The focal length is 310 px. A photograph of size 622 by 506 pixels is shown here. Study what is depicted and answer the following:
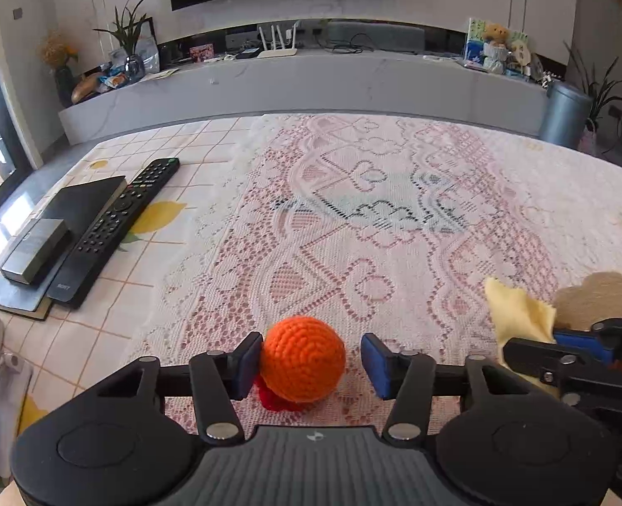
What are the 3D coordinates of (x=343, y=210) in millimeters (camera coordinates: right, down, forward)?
(28, -37, 266)

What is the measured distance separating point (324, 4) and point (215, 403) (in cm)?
180.9

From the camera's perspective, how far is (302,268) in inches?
8.76

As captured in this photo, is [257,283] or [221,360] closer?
[221,360]

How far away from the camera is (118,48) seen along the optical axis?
1.37 meters

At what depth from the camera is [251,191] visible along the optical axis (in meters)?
0.29

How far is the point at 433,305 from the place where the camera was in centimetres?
19.4

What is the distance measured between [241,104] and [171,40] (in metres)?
0.71

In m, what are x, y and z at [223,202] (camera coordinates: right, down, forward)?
(-0.083, -0.049, 0.286)

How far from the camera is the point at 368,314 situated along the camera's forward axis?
0.629ft

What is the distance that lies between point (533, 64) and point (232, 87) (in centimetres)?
171.4

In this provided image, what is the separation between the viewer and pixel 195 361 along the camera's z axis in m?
0.10

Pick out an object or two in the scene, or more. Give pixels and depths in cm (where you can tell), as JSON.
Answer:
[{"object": "lace tablecloth", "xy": [396, 217]}, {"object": "black remote", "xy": [118, 225], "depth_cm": 25.8}, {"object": "small grey box", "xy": [35, 250]}, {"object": "orange crochet ball", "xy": [303, 357], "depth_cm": 12.3}, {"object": "black flat box", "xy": [77, 205], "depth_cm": 29.9}]

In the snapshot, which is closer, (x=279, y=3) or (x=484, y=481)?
(x=484, y=481)

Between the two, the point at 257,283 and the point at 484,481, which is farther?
the point at 257,283

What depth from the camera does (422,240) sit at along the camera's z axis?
237mm

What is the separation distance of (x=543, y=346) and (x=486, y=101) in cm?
166.0

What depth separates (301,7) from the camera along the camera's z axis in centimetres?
127.9
